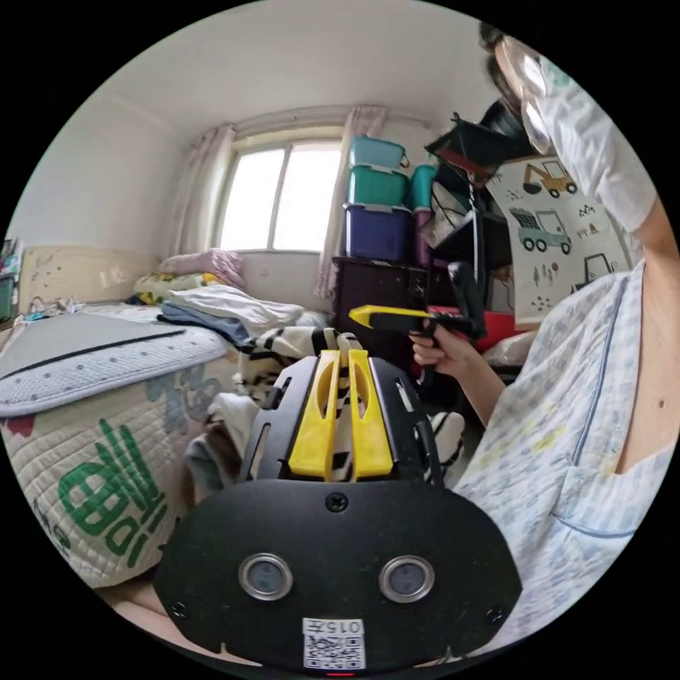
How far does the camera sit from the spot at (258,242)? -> About 2.41 metres.
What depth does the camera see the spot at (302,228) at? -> Roughly 2.26 metres.
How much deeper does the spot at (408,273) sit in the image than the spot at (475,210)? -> Looks like 0.82 metres.
